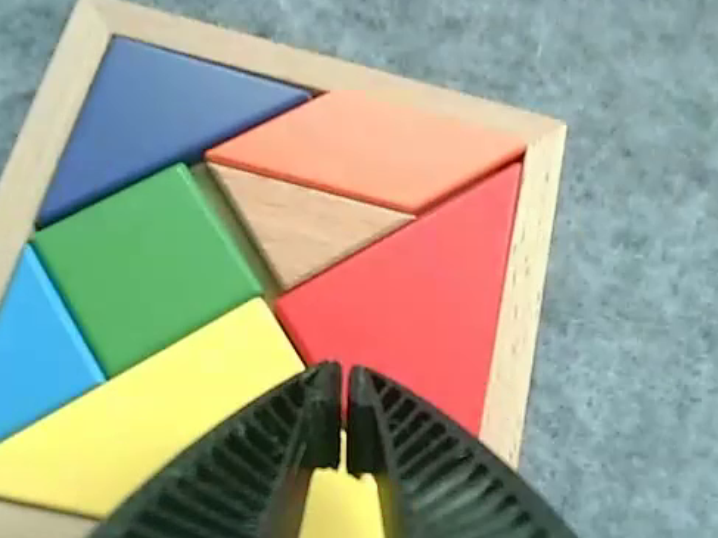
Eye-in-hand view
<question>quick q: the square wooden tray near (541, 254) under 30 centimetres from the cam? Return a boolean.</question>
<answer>True</answer>
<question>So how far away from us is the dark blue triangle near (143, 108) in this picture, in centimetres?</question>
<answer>Looks like 15.2 centimetres.</answer>
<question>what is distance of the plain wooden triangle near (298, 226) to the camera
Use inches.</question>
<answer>The depth is 5.9 inches.</answer>
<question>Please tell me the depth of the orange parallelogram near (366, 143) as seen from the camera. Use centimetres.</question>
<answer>15.7 centimetres or so.</answer>
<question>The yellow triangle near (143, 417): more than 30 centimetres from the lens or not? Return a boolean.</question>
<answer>False</answer>
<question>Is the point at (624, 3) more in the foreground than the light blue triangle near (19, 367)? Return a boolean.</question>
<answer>False</answer>
